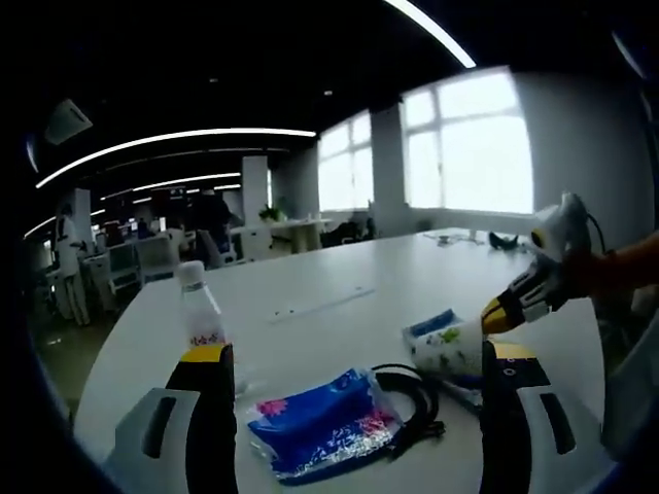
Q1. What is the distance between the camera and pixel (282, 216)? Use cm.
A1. 349.1

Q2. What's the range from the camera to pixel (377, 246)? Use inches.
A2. 44.7

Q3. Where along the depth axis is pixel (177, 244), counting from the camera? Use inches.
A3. 74.9

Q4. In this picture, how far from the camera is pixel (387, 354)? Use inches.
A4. 12.0

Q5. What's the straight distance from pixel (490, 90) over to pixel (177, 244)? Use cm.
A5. 396.5

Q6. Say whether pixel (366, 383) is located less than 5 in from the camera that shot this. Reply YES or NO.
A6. NO.

